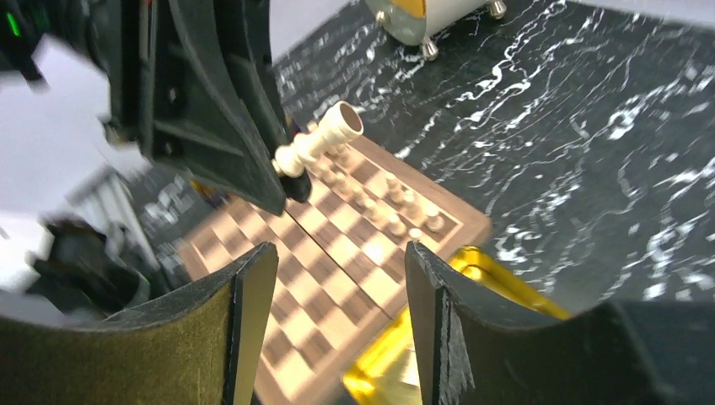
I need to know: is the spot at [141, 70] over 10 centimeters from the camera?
Yes.
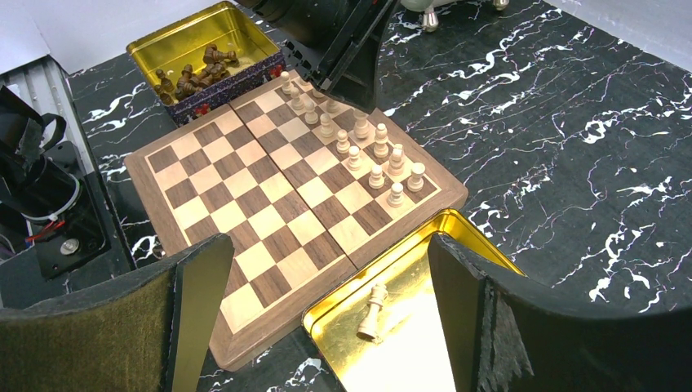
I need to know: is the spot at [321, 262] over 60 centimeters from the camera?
No.
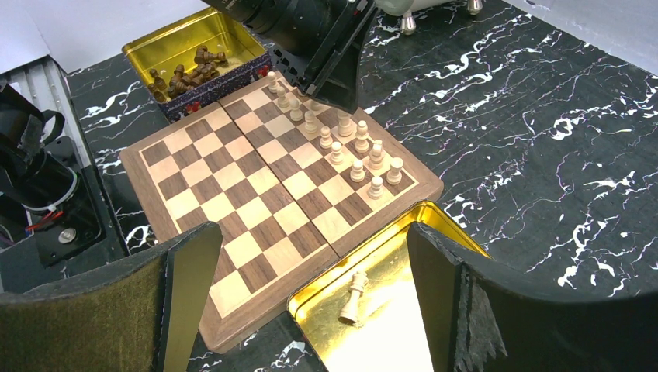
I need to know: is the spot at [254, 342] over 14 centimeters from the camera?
Yes.
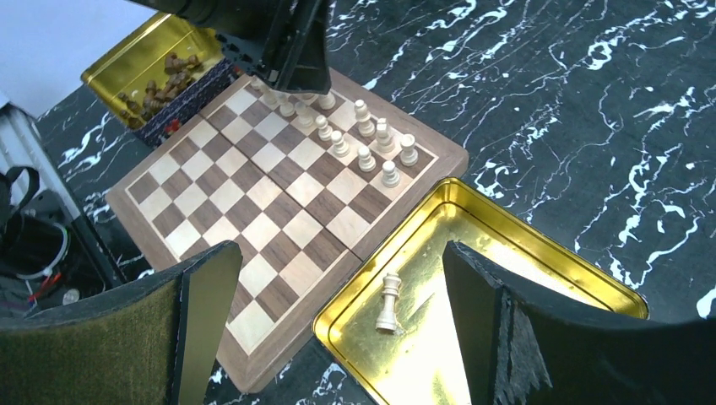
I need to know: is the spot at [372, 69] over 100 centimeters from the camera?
No.
